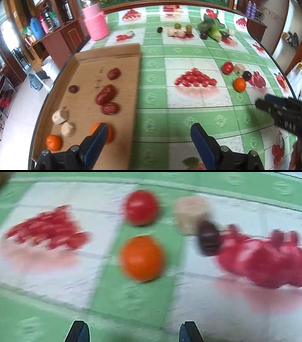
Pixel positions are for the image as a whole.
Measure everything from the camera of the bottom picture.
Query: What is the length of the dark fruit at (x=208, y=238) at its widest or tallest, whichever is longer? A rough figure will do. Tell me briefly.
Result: Best guess, 3 cm.
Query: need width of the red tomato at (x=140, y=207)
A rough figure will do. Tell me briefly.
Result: Just about 3 cm.
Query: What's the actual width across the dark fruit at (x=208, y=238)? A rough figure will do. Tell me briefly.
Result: roughly 2 cm
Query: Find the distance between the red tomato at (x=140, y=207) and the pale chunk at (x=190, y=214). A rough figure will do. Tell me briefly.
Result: Just about 4 cm.
